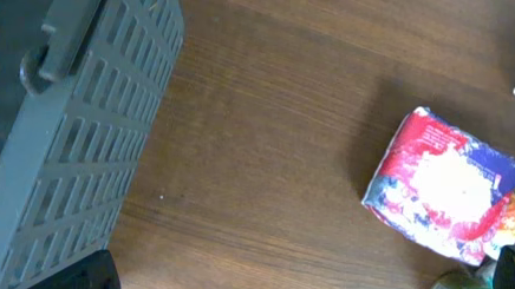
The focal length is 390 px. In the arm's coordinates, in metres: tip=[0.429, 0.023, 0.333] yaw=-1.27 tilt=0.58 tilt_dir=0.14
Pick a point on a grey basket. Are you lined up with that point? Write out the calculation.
Grey basket: pixel (73, 39)
Spot straight below the gripper: (278, 199)
Offset right in the picture ≈ -0.097 m
Offset up in the picture ≈ 0.083 m
Picture right, in the arm's axes = (cos(yaw), sin(yaw)) = (cos(-1.27), sin(-1.27)) = (0.296, -0.955)
Picture up, in the arm's axes = (-sin(yaw), cos(yaw)) = (0.955, 0.296)
Move = offset right × picture right + offset up × picture up = -0.097 × (0.296, -0.955) + 0.083 × (0.955, 0.296) = (0.051, 0.117) m
New position = tip + move = (0.429, 0.023) + (0.051, 0.117) = (0.480, 0.140) m
Length of the move = √(0.051² + 0.117²) = 0.128 m
Lined up (within 0.02 m)? 0.128 ≥ 0.02, so no
